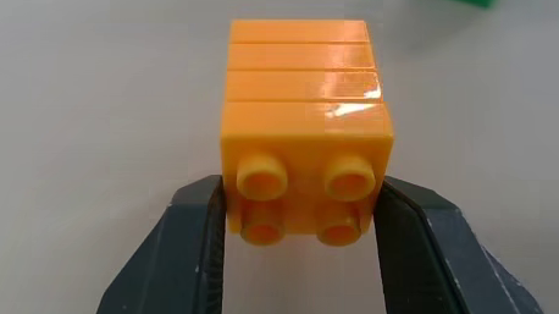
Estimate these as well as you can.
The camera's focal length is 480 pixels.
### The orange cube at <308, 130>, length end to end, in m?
Roughly 0.051 m.

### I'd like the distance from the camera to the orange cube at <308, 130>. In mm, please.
Roughly 89 mm.

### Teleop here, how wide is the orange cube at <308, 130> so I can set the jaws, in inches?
Roughly 1.2 in.

